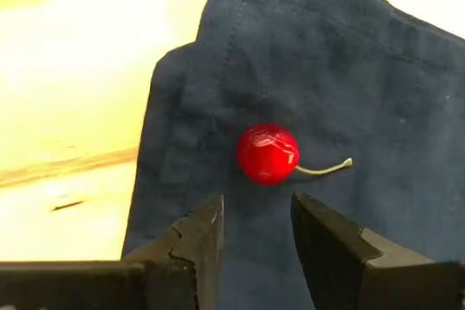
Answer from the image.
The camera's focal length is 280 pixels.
Do you know how far the fingertips are from the cherry @ column 267, row 154 in meters? Answer: Estimated at 0.022 metres.
